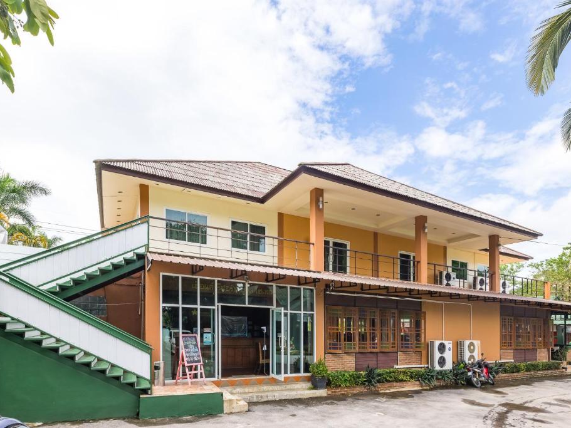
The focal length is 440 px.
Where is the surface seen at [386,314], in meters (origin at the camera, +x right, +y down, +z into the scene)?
(3.64, 3.61, 15.67)

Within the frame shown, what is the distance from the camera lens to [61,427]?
329 inches

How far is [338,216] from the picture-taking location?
670 inches

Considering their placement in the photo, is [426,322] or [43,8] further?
[426,322]

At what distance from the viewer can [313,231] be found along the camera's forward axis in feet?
45.2

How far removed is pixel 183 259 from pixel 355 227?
8.74 meters

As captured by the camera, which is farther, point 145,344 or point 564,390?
point 564,390

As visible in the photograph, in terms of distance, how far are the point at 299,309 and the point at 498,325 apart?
11.1 metres

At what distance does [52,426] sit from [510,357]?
61.6 feet

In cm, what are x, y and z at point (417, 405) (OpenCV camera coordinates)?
(365, 529, 1202)

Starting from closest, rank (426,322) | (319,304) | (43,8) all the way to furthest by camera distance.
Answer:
(43,8) < (319,304) < (426,322)

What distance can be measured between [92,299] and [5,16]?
38.3 feet

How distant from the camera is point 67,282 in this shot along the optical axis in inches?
415

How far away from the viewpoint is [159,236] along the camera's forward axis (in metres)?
13.2

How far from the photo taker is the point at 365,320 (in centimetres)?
1502

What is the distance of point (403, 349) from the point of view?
15821 millimetres

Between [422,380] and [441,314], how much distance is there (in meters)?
3.04

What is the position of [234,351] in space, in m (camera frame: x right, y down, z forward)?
(-1.71, 4.60, 14.65)

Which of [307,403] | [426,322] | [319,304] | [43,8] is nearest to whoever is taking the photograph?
[43,8]

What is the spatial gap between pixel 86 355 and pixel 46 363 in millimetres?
722

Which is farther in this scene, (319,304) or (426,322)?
(426,322)

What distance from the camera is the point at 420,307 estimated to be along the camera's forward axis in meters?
16.5

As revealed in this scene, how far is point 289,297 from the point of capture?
13.6 metres
